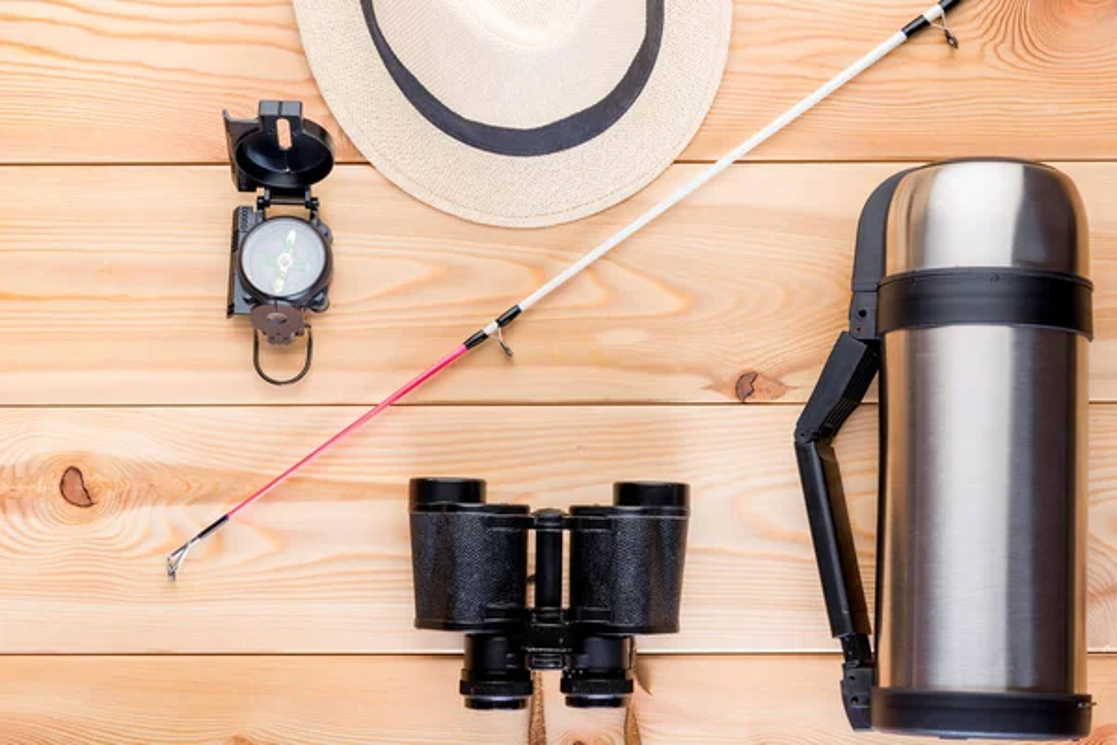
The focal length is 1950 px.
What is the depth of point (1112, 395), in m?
1.154
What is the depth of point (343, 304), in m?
1.169
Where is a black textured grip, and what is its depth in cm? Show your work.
Position in the image: (628, 572)
Endpoints: (622, 632), (632, 514)
Apparent size = sqrt((632 - 622)^2 + (632 - 514)^2) = 118 px
Physical size: about 6.5 cm
Distance = focal length * physical size / apparent size = 1950 * 6.5 / 118 = 107.4 cm
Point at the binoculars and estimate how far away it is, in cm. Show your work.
Position in the image: (548, 628)
Endpoints: (417, 583), (682, 587)
Apparent size = sqrt((682 - 417)^2 + (587 - 583)^2) = 265 px
Physical size: about 14.6 cm
Distance = focal length * physical size / apparent size = 1950 * 14.6 / 265 = 107.4 cm
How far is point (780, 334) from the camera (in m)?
1.167
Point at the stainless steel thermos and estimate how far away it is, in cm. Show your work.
Position in the image: (963, 457)
Endpoints: (957, 736), (968, 161)
Apparent size = sqrt((968 - 957)^2 + (736 - 161)^2) = 575 px
Physical size: about 31.1 cm
Distance = focal length * physical size / apparent size = 1950 * 31.1 / 575 = 105.5 cm
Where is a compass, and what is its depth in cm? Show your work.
Position in the image: (278, 243)
Endpoints: (278, 101), (282, 384)
Apparent size = sqrt((282 - 278)^2 + (384 - 101)^2) = 283 px
Physical size: about 16.5 cm
Distance = focal length * physical size / apparent size = 1950 * 16.5 / 283 = 113.7 cm
